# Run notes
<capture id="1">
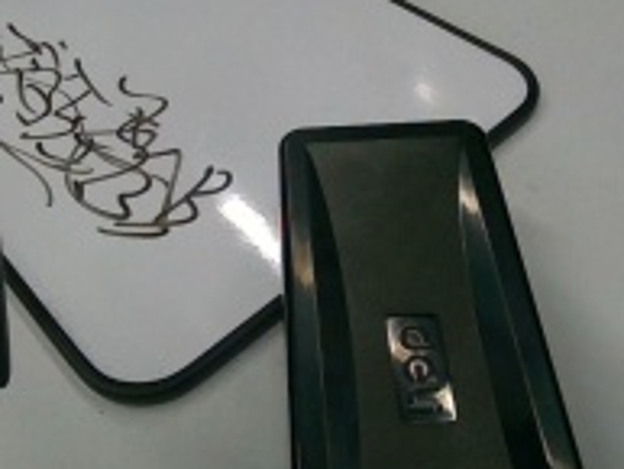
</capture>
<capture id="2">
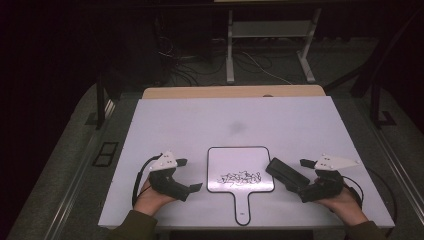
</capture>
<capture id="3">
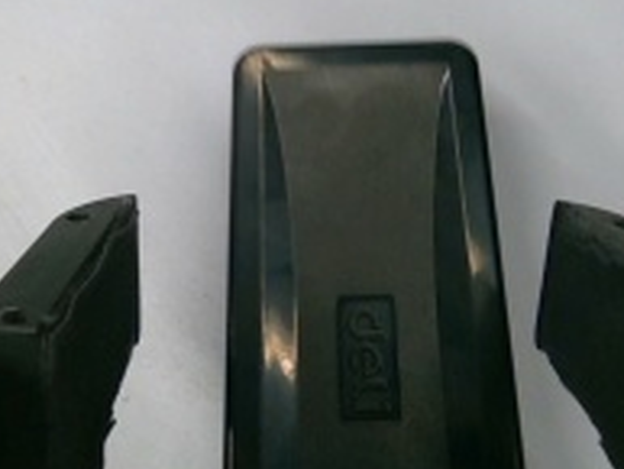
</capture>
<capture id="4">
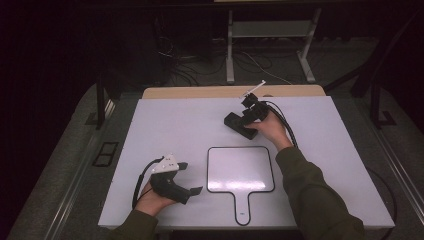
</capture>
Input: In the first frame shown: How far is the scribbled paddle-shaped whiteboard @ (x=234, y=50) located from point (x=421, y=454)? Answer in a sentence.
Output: The 3D distance between the scribbled paddle-shaped whiteboard @ (x=234, y=50) and point (x=421, y=454) comes to 16 centimetres.
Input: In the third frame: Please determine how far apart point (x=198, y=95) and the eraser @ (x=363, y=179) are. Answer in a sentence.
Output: A string stretched from point (x=198, y=95) to the eraser @ (x=363, y=179) would measure 6 centimetres.
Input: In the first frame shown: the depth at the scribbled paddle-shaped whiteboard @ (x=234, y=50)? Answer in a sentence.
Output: The estimated depth of the scribbled paddle-shaped whiteboard @ (x=234, y=50) from the camera is 23 centimetres.
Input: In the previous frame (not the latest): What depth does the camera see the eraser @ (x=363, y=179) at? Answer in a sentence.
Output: As far as I can tell, the eraser @ (x=363, y=179) is 13 centimetres from the camera.
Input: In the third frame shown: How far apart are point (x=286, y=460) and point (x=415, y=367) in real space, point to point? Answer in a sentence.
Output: The distance of point (x=286, y=460) from point (x=415, y=367) is about 3 centimetres.
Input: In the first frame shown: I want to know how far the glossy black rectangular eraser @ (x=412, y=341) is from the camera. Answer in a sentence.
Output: In camera coordinates, the glossy black rectangular eraser @ (x=412, y=341) has a depth of 13 centimetres.
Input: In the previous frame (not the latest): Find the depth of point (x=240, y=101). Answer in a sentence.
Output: The picture puts point (x=240, y=101) at a depth of 14 centimetres.
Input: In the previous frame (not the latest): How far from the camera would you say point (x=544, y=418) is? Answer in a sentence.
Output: Measured from the camera, point (x=544, y=418) is 14 centimetres away.
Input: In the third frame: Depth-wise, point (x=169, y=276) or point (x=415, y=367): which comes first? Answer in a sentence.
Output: Of point (x=169, y=276) and point (x=415, y=367), the camera is closer to point (x=415, y=367).
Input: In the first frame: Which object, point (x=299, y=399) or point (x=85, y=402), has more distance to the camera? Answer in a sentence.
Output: Of the two, point (x=299, y=399) and point (x=85, y=402), the farther is point (x=85, y=402).
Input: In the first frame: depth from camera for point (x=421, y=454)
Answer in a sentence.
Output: The picture puts point (x=421, y=454) at a depth of 12 centimetres.
